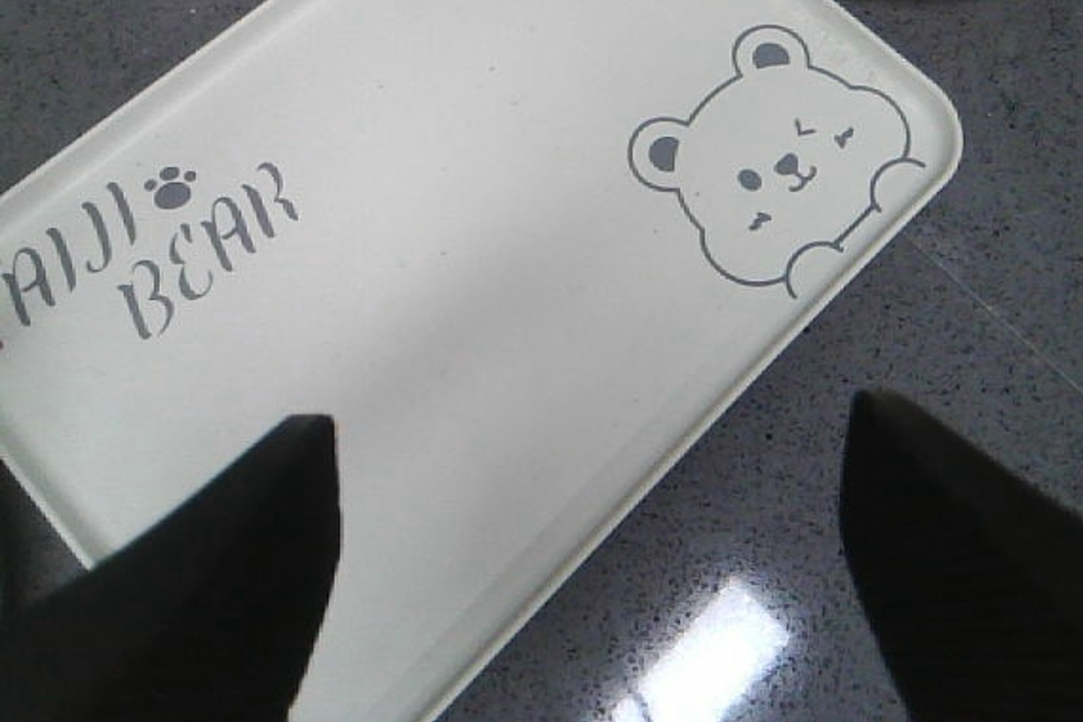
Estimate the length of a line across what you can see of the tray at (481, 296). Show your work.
Real size ≈ 26.8 cm
Edge pixels: (215, 42), (664, 471)
Size in the image = √((664 − 215)² + (471 − 42)²) = 621 px
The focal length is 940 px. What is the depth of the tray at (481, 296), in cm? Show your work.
Distance from the camera = focal length × real size ÷ size in the image = 940 × 26.8 ÷ 621 = 40.6 cm
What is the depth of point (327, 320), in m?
0.385
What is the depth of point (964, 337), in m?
0.395
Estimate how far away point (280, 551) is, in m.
0.099
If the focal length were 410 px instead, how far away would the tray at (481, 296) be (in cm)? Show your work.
Distance from the camera = focal length × real size ÷ size in the image = 410 × 26.8 ÷ 621 = 17.7 cm
